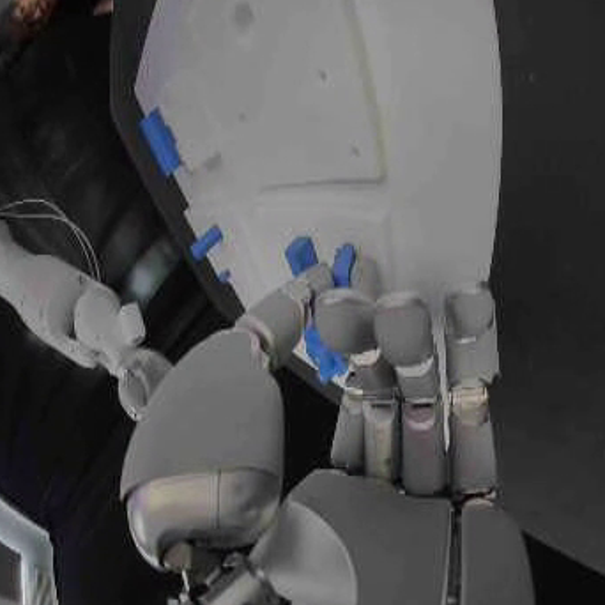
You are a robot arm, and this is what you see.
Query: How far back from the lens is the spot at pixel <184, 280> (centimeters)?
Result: 127.9 centimeters
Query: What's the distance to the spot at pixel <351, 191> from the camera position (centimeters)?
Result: 12.8 centimeters
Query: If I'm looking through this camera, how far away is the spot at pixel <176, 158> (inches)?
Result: 8.9 inches
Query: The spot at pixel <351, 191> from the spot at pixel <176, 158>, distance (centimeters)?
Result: 20.6 centimeters
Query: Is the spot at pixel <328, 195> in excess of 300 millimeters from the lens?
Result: No
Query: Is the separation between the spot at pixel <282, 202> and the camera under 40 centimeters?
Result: Yes
